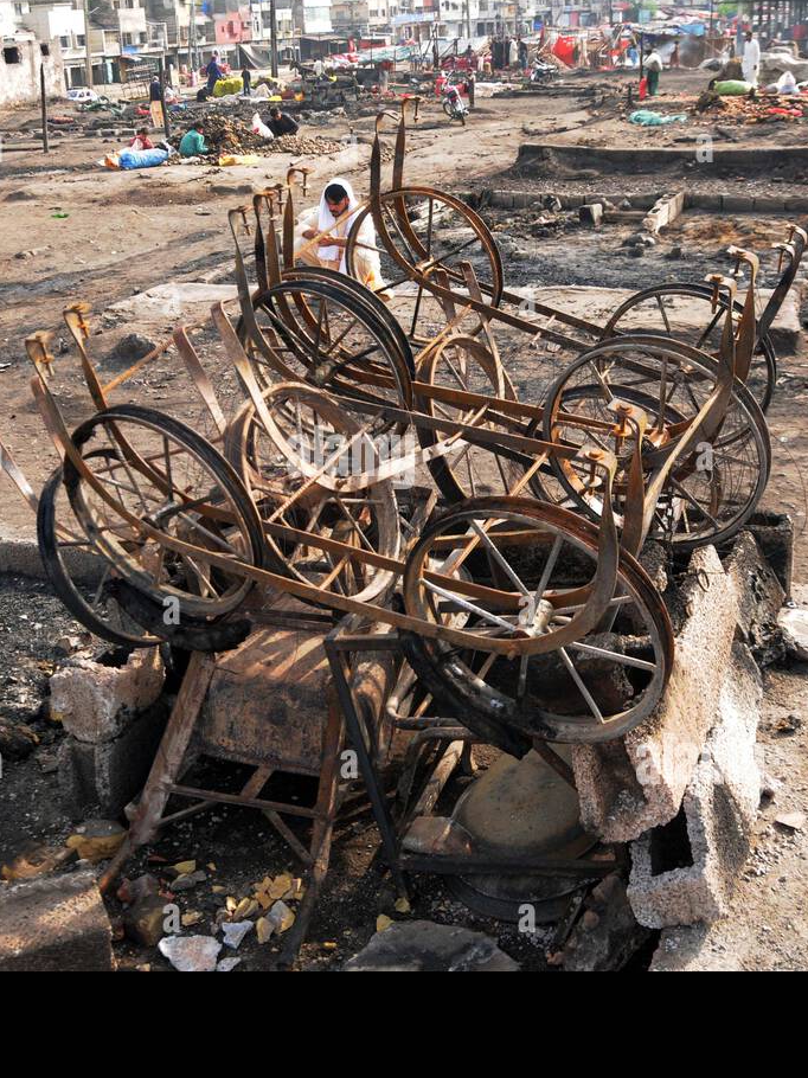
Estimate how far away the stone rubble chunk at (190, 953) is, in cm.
308.4
